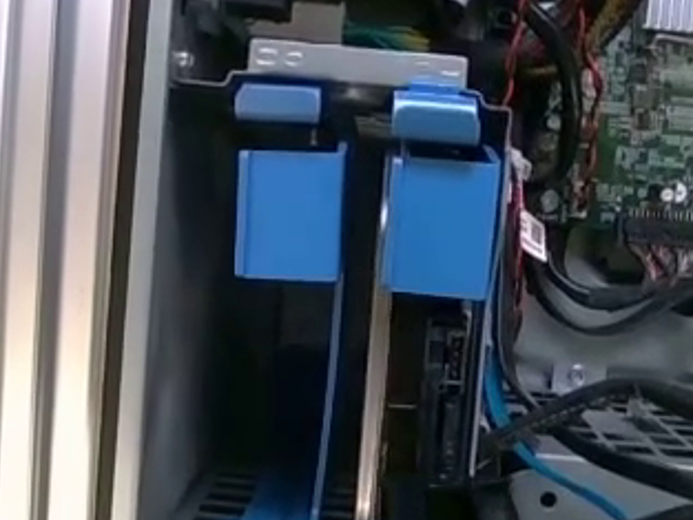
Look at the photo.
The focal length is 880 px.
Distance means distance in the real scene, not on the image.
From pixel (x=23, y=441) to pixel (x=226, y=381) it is 11.5 cm.
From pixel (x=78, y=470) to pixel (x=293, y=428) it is 9.3 cm.
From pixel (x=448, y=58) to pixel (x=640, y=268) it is 17.1 cm.
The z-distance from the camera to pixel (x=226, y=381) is 27.1 cm.
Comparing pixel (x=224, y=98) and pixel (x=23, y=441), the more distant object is pixel (x=23, y=441).
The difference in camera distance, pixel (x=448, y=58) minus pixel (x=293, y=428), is -13.2 cm.
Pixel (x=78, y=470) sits 33.9 cm from the camera.
